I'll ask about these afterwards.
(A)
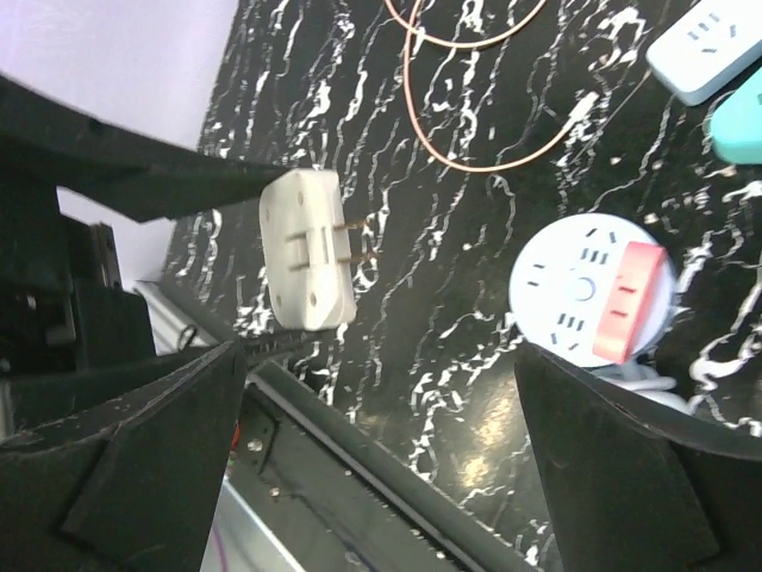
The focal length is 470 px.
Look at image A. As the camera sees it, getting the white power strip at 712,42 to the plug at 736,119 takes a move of 4 mm to the right, 50 mm down and 13 mm back.
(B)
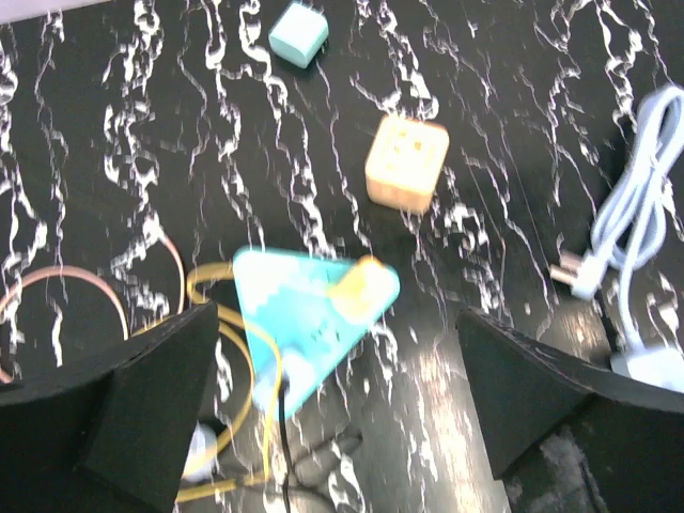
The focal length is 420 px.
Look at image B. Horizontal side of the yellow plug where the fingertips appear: left
